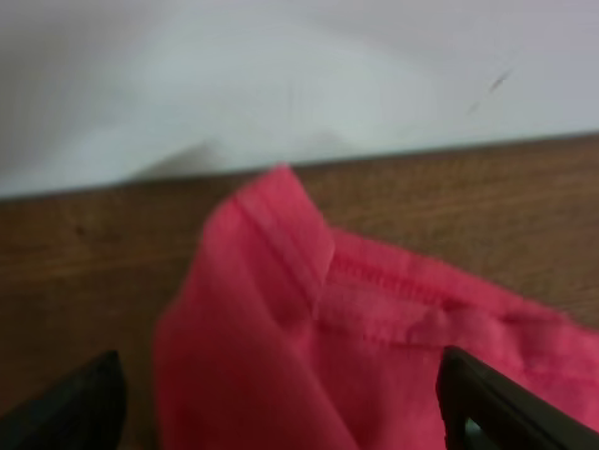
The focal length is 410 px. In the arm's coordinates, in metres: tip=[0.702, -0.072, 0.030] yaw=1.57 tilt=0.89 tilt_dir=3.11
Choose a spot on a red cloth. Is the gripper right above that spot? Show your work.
Red cloth: pixel (310, 324)
Where the gripper would land: (276, 376)
Offset right in the image ≈ 0.010 m
Offset up in the image ≈ 0.016 m
Image right, in the arm's axes = (cos(yaw), sin(yaw)) = (cos(1.57), sin(1.57)) = (0.001, 1.000)
Image up, in the arm's axes = (-sin(yaw), cos(yaw)) = (-1.000, 0.001)
Move = offset right × image right + offset up × image up = 0.010 × (0.001, 1.000) + 0.016 × (-1.000, 0.001) = (-0.016, 0.010) m
Target = tip + move = (0.702, -0.072) + (-0.016, 0.010) = (0.686, -0.062) m
Distance to move = √((-0.016)² + 0.010²) = 0.019 m
Lined up (within 0.02 m)? 0.019 < 0.02, so yes
